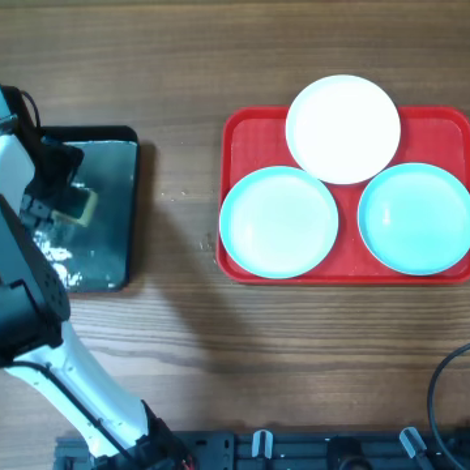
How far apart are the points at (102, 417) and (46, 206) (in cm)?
36.0
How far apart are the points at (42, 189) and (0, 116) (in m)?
0.113
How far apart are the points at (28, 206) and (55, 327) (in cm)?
37.7
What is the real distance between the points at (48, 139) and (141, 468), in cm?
49.9
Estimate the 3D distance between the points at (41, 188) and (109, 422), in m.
0.344
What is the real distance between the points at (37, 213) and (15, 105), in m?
0.159
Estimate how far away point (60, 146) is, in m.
0.885
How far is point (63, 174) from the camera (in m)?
0.860
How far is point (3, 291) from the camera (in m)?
0.508
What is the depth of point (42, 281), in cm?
51.5
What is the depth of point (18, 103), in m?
0.768
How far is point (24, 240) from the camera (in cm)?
51.3
